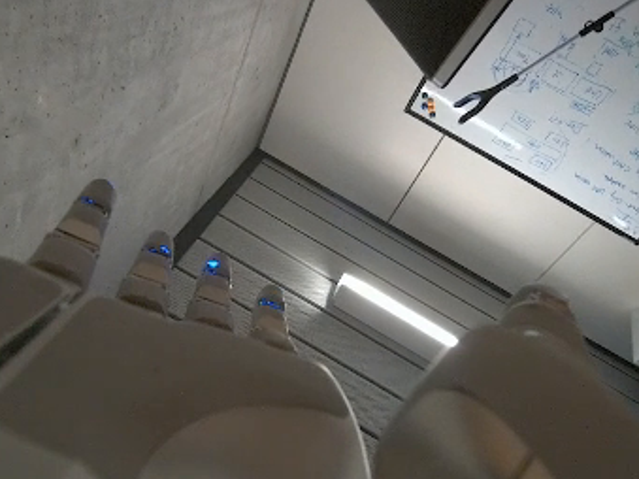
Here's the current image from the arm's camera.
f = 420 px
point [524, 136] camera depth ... 1.87 m
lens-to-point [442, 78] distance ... 0.58 m
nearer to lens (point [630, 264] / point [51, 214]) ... point [51, 214]
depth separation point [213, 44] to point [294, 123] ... 1.22 m
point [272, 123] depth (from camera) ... 2.41 m
